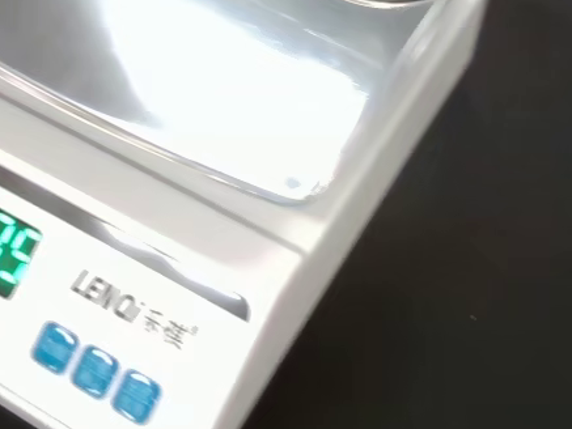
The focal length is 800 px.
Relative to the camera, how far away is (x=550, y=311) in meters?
0.313

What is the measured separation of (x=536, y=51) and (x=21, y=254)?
0.250 metres

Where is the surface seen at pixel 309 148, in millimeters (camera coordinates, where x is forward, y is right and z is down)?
(263, 8, -22)

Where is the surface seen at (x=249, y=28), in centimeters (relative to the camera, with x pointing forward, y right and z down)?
(29.2, -1.3, -6.8)

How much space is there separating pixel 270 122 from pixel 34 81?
81mm

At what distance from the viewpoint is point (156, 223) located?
0.266 meters

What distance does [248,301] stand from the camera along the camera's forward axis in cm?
25.2

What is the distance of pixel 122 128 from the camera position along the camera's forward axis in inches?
10.40

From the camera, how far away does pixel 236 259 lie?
0.845 ft

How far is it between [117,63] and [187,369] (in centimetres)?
11.0

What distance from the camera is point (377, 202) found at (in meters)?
0.326

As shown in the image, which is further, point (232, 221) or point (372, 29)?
point (372, 29)

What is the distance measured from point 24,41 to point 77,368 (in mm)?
117

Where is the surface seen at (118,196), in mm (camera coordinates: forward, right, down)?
(271, -56, -6)

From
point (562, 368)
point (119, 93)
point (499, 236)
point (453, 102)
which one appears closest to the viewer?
point (119, 93)

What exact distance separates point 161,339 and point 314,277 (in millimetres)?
58

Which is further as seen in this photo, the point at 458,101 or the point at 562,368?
the point at 458,101

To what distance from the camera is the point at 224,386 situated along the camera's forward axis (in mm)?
248

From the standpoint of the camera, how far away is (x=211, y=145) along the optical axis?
26.3 cm

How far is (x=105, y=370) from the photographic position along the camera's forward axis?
0.259m

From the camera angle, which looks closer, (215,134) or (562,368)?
(215,134)

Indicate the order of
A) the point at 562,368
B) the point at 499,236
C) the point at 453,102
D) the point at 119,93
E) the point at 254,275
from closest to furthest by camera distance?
the point at 254,275 → the point at 119,93 → the point at 562,368 → the point at 499,236 → the point at 453,102

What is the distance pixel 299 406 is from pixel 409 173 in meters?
0.113
